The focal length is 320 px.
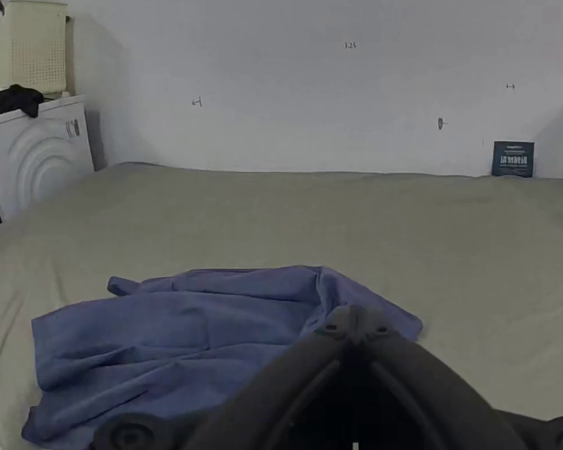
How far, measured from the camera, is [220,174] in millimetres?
1197

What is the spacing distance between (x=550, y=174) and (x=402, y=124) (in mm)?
674

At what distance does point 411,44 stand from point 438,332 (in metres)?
0.96

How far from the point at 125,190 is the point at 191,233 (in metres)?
0.48

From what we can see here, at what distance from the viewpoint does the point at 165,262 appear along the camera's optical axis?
0.66 m

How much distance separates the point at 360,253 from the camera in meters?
0.63

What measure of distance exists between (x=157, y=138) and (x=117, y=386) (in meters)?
1.18

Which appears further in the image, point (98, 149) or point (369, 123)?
point (98, 149)

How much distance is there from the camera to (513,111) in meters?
0.91

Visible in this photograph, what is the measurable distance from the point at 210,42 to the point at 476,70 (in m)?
1.02

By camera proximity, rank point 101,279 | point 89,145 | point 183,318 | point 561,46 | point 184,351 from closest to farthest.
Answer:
point 184,351, point 183,318, point 101,279, point 561,46, point 89,145

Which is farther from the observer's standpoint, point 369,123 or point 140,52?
point 140,52

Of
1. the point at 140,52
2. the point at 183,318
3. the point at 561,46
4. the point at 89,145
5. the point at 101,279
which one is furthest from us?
the point at 89,145

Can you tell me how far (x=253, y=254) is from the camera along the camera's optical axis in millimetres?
668

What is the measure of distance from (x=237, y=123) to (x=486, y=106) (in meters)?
0.95

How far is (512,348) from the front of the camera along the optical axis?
1.157ft

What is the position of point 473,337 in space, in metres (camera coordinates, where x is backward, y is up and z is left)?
(-0.393, -0.174, -0.262)

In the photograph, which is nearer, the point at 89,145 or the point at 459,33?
the point at 459,33

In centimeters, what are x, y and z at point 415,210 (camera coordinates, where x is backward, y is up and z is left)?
(-78.2, 3.2, -34.4)

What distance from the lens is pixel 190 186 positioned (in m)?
1.09

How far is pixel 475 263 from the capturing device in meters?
0.54

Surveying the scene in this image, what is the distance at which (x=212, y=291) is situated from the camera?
55.8 centimetres

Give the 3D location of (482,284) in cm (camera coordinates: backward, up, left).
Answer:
(-48.2, -11.8, -34.0)
